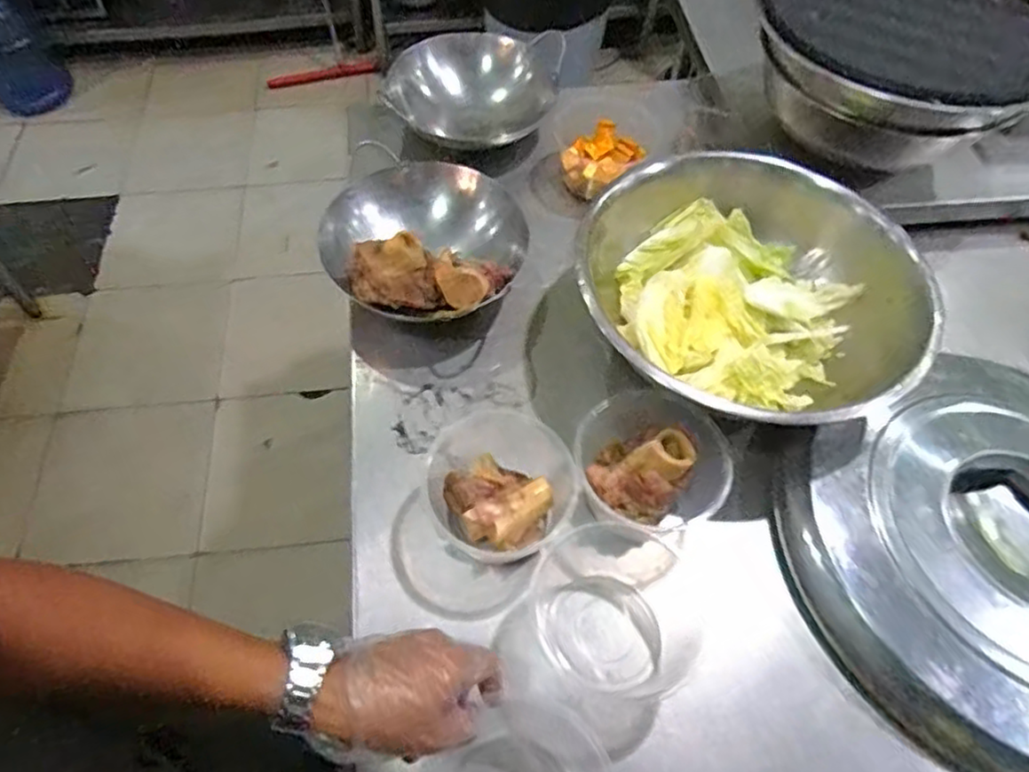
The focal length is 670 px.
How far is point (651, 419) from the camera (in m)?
0.623
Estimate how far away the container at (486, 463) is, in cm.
70.6
